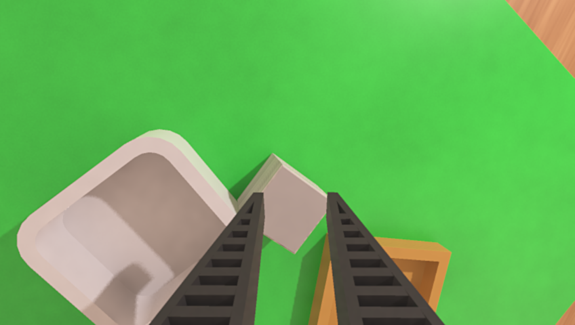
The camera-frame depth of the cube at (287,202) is 18cm.
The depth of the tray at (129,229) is 20cm.
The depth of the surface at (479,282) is 26cm.
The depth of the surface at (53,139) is 19cm.
